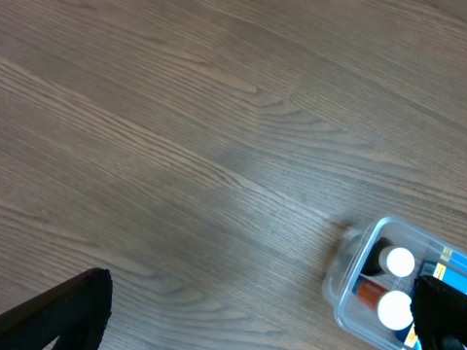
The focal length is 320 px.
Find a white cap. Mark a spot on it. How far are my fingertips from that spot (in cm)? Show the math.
Where the fingertips would meet: pixel (257, 287), depth ≈ 9.5 cm
White cap: pixel (392, 307), depth ≈ 28.9 cm
Ahead = object depth - fingertip depth = 28.9 - 9.5 = 19.4 cm
Right of the fingertips ≈ 12.2 cm
Down from the fingertips ≈ 8.8 cm
Total distance = √(ahead² + right² + down²) = √(19.4² + 12.2² + 8.8²) = 24.5 cm
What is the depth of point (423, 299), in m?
0.09
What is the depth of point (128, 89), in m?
0.43
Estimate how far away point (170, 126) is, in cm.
42.7
